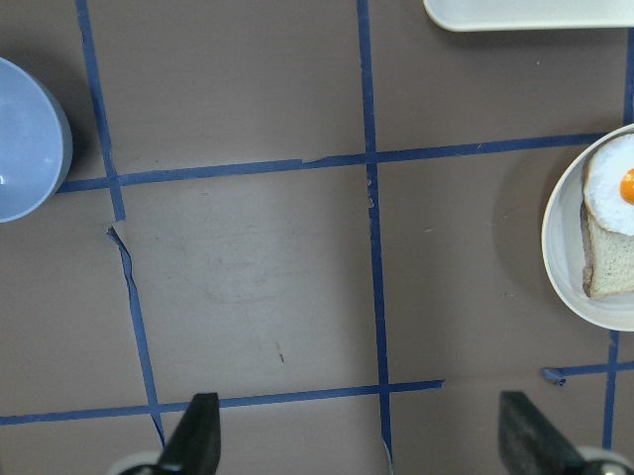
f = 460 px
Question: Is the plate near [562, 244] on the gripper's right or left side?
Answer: Right.

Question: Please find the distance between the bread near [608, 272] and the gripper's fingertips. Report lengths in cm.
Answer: 38.0 cm.

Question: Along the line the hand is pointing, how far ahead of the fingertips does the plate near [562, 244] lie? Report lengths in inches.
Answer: 10.9 in.

